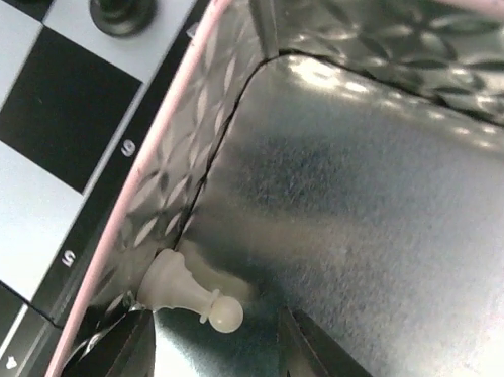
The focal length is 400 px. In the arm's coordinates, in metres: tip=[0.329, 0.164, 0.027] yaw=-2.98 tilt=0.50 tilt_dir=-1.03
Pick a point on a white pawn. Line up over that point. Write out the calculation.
White pawn: pixel (169, 286)
Where the gripper would land: (221, 323)
Offset right in the picture: about -0.014 m
Offset up in the picture: about 0.009 m
Picture right, in the arm's axes = (cos(yaw), sin(yaw)) = (cos(-2.98), sin(-2.98)) = (-0.987, -0.161)
Picture up, in the arm's axes = (-sin(yaw), cos(yaw)) = (0.161, -0.987)
Move = offset right * picture right + offset up * picture up = -0.014 * (-0.987, -0.161) + 0.009 * (0.161, -0.987) = (0.015, -0.007) m
Goal = tip + move = (0.329, 0.164) + (0.015, -0.007) = (0.344, 0.157) m
Distance to move = sqrt(0.015^2 + (-0.007)^2) = 0.017 m
Already lined up (within 0.02 m)? 0.017 < 0.02, so yes
